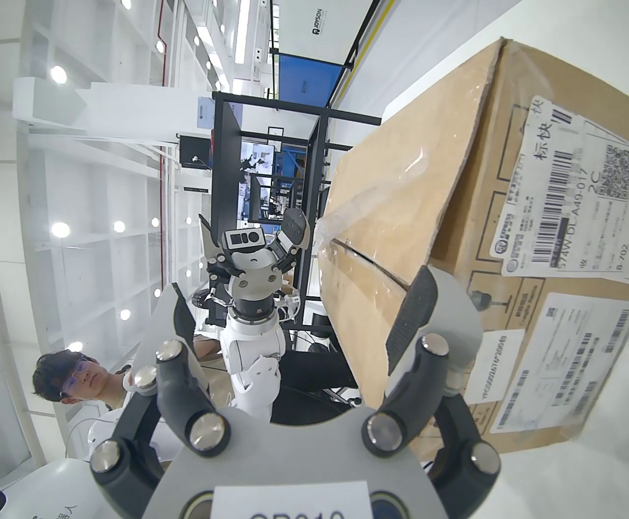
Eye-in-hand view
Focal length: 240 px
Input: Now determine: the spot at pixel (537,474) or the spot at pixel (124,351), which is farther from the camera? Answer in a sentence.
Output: Between the spot at pixel (537,474) and the spot at pixel (124,351), the more distant from the lens is the spot at pixel (124,351).
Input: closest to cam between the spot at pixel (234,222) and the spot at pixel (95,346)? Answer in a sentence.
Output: Between the spot at pixel (234,222) and the spot at pixel (95,346), the one more in the foreground is the spot at pixel (234,222).
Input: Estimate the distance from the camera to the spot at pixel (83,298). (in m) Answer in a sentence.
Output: From the lens, the spot at pixel (83,298) is about 3.35 m away.
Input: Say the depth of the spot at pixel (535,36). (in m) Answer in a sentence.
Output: As far as I can tell, the spot at pixel (535,36) is 0.21 m from the camera.
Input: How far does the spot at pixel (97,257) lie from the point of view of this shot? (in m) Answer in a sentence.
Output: The spot at pixel (97,257) appears at a camera distance of 3.57 m.
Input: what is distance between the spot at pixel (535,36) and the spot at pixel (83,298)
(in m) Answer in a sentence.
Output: The straight-line distance between the spot at pixel (535,36) and the spot at pixel (83,298) is 4.80 m.
